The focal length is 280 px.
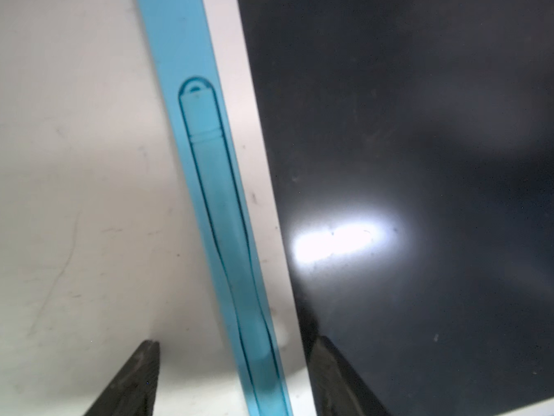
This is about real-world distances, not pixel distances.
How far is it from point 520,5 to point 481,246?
0.072m

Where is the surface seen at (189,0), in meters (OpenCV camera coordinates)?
(-0.023, -0.050, 0.067)

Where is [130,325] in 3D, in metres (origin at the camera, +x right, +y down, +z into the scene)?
(-0.050, 0.037, 0.088)

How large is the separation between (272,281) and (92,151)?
68 mm

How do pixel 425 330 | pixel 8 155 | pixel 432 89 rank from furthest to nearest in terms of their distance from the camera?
pixel 425 330 → pixel 432 89 → pixel 8 155

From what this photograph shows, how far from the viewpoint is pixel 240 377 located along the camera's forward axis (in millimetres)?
103

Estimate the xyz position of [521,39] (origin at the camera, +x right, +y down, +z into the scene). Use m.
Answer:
(0.073, -0.048, 0.093)

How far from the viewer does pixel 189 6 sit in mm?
67

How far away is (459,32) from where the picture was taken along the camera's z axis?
3.45 inches

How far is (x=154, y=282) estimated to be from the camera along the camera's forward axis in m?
0.086

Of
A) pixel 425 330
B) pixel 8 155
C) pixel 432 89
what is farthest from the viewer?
pixel 425 330

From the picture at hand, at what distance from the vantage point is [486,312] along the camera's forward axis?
12.1 centimetres

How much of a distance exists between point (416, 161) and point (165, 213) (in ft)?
0.267

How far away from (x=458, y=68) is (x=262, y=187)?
0.068m

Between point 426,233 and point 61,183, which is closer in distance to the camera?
point 61,183

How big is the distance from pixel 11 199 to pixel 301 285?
9.3 cm

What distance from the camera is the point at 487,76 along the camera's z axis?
3.69 inches

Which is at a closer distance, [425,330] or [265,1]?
[265,1]

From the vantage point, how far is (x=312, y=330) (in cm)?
10.5

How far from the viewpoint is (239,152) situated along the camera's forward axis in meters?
0.081

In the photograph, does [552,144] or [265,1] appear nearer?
[265,1]

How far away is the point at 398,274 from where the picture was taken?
0.352ft

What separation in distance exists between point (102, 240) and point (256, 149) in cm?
5.4
